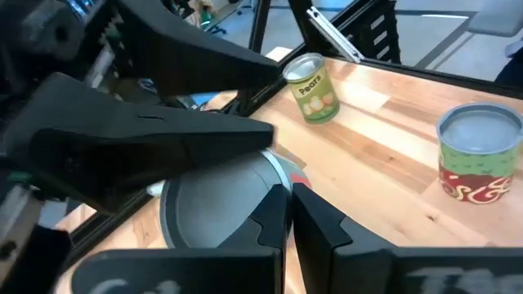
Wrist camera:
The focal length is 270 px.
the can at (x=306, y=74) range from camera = 40.5cm.
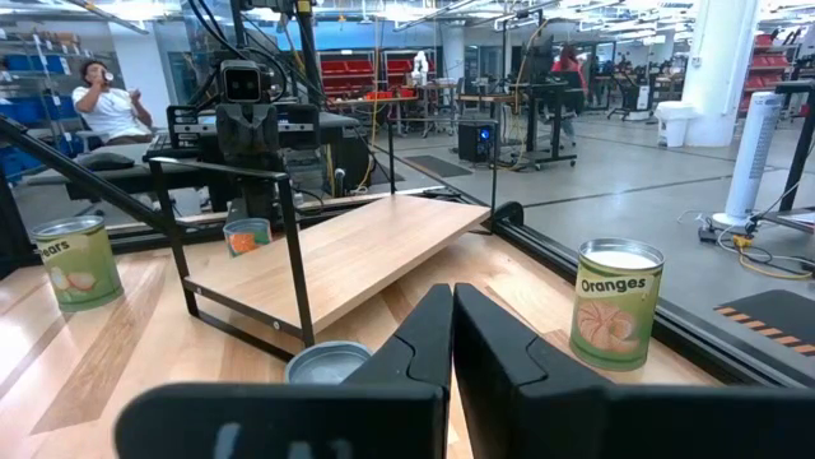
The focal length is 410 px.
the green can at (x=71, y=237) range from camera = 44.6cm.
